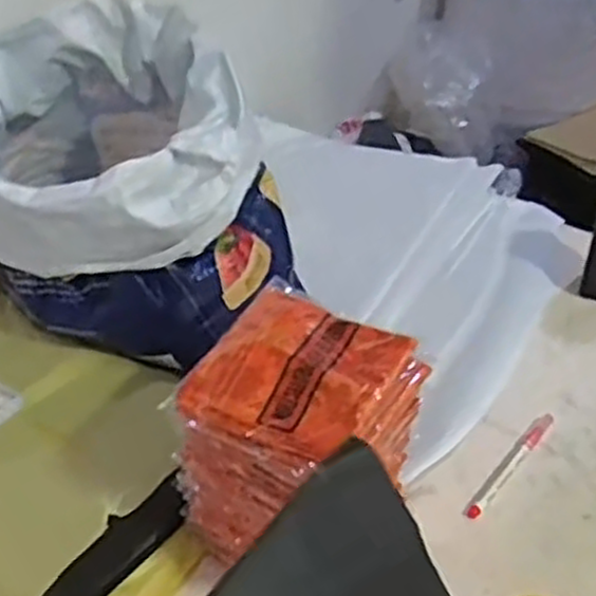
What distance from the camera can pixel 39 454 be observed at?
0.700 metres

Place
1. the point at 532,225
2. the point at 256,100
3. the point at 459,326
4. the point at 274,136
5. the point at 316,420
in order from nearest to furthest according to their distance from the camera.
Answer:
the point at 316,420, the point at 459,326, the point at 532,225, the point at 274,136, the point at 256,100

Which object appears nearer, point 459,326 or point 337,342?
point 337,342

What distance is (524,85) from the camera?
1758 mm

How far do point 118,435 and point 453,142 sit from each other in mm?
1052

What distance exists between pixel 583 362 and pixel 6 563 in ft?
1.963

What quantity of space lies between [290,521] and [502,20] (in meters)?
1.587

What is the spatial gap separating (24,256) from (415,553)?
491mm

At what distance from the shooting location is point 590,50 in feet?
5.095

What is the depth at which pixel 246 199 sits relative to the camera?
79.9 centimetres

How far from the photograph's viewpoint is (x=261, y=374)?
553 millimetres

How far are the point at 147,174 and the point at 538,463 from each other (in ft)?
1.416

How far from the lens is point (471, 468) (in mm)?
755

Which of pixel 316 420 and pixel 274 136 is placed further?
pixel 274 136

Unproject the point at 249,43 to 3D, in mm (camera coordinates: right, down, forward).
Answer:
(-89, -476, 1568)

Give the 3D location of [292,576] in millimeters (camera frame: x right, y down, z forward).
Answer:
(-2, 95, 272)

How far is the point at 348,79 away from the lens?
154.4 cm

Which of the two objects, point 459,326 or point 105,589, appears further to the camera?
point 459,326

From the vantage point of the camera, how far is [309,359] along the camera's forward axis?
56.4 cm

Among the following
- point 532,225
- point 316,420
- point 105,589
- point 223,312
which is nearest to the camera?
point 316,420

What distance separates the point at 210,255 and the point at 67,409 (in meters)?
0.190

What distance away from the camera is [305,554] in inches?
10.95

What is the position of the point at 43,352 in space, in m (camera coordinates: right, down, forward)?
(-0.247, 0.054, 0.800)
